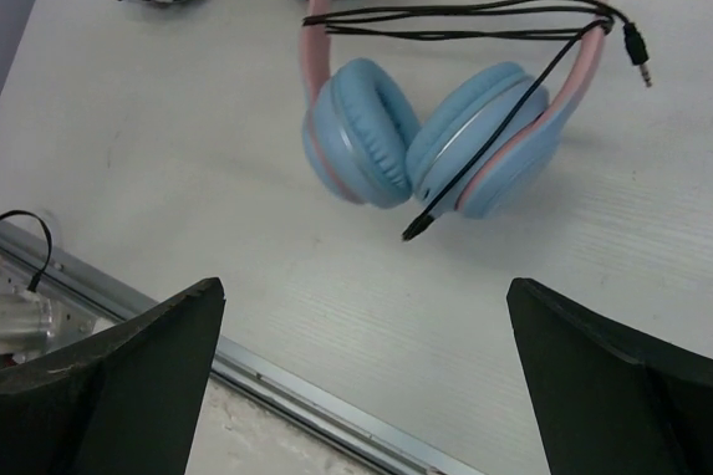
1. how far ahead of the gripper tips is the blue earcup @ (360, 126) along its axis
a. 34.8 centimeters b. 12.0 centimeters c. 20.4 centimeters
b.
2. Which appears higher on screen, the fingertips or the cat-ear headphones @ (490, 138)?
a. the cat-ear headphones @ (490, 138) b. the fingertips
a.
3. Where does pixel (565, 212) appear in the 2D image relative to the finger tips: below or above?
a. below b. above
b.
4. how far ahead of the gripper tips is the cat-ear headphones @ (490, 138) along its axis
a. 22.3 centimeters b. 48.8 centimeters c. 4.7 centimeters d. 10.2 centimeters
d.
